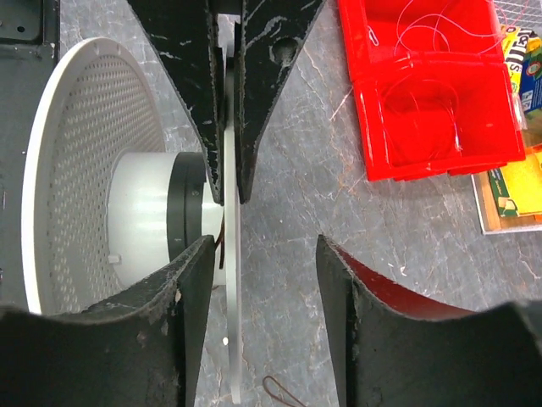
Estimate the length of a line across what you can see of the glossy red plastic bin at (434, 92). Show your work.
Real size ~ 18.2 cm
Edges: (355, 95), (507, 68)
Size in the image = sqrt((507 - 355)**2 + (95 - 68)**2) = 154 px
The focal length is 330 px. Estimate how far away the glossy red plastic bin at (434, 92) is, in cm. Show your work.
Depth = focal length * real size / size in the image = 330 * 18.2 / 154 = 39.0 cm
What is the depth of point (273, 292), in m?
0.35
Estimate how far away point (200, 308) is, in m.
0.12
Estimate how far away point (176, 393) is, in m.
0.09
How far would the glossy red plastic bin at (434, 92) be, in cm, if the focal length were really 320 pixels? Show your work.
Depth = focal length * real size / size in the image = 320 * 18.2 / 154 = 37.8 cm
